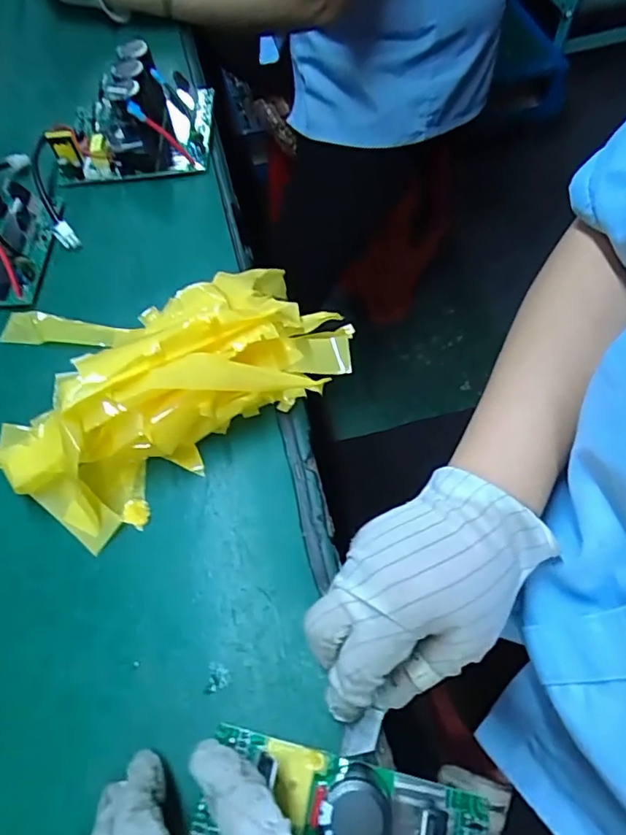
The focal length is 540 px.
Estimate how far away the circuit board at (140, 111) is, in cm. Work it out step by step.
Edge pixels: (44, 132), (211, 132)
Physical size: about 14.9 cm
Size in pixels = 211 - 44 = 167 px
Distance = focal length * physical size / size in pixels = 540 * 14.9 / 167 = 48.2 cm
